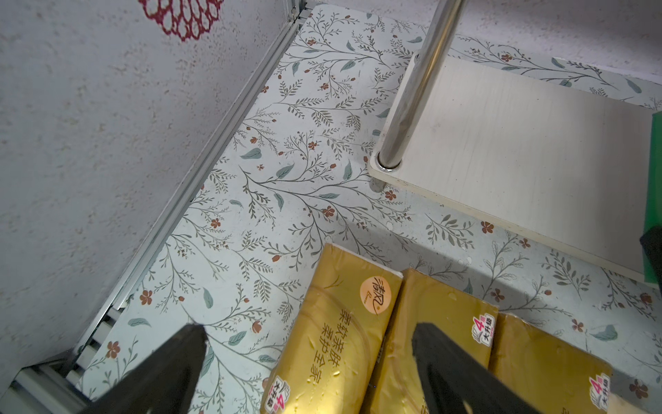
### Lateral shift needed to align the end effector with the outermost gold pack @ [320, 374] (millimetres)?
5 mm to the right.

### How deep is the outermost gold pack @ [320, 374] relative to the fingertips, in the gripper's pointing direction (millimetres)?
52 mm.

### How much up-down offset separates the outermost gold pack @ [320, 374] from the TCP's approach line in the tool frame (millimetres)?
119 mm down.

